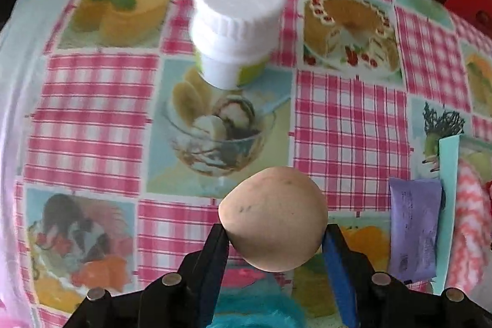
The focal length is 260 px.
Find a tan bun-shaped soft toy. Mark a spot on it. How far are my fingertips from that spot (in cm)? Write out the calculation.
Where the fingertips would meet: pixel (272, 232), depth ≈ 13.1 cm
Tan bun-shaped soft toy: pixel (275, 216), depth ≈ 10.2 cm
Forward = object depth − fingertip depth = 10.2 − 13.1 = -2.9 cm
Right of the fingertips ≈ 0.1 cm
Down from the fingertips ≈ -1.4 cm
Straight-line distance = √(forward² + right² + down²) = √((-2.9)² + 0.1² + (-1.4)²) = 3.2 cm
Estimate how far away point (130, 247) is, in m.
0.176
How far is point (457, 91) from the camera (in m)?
0.261
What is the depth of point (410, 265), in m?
0.208
